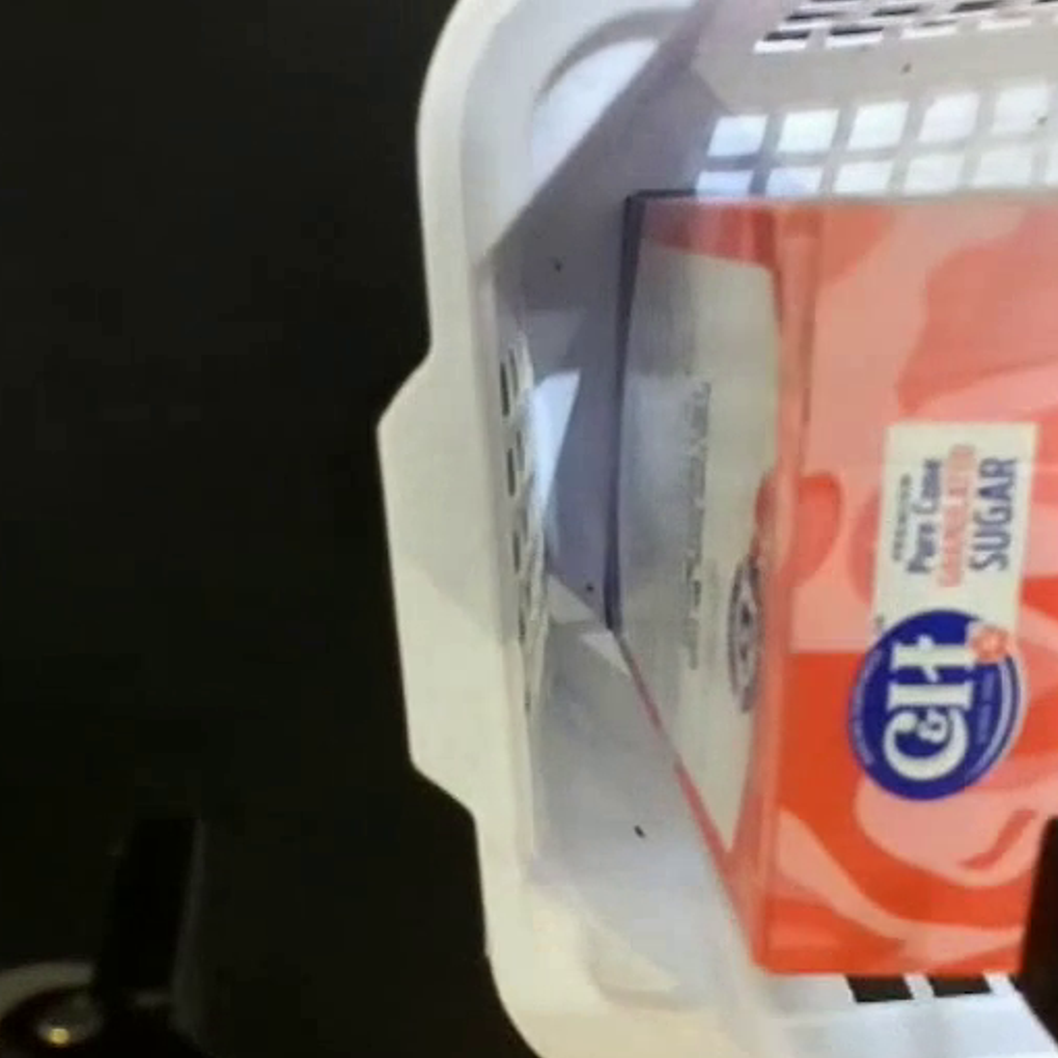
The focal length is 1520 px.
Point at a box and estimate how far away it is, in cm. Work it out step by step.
Position in the image: (882, 345)
Opposite edges: (859, 973), (895, 204)
Size in the image = sqrt((895 - 859)**2 + (973 - 204)**2) = 770 px
True size ~ 9.4 cm
Depth = focal length * true size / size in the image = 1520 * 9.4 / 770 = 18.6 cm
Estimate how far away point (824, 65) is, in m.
0.313
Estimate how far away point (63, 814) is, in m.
0.387
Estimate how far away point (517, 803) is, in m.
0.258
